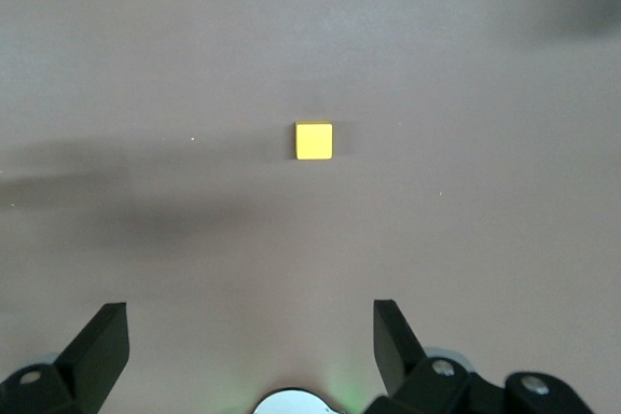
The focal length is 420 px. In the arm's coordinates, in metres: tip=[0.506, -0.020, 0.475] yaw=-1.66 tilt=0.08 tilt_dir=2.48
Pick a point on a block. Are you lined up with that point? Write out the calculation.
Block: pixel (313, 141)
Going straight down, the gripper lands at: (281, 139)
Error right in the picture ≈ 0.046 m
Error up in the picture ≈ 0.002 m
Picture right, in the arm's axes = (cos(yaw), sin(yaw)) = (cos(-1.66), sin(-1.66)) = (-0.089, -0.996)
Picture up, in the arm's axes = (-sin(yaw), cos(yaw)) = (0.996, -0.089)
Move = error right · picture right + error up · picture up = 0.046 · (-0.089, -0.996) + 0.002 · (0.996, -0.089) = (-0.002, -0.046) m
New position = tip + move = (0.506, -0.020) + (-0.002, -0.046) = (0.504, -0.066) m
Distance to move = √((-0.002)² + (-0.046)²) = 0.046 m
Lined up (within 0.02 m)? 0.046 ≥ 0.02, so no
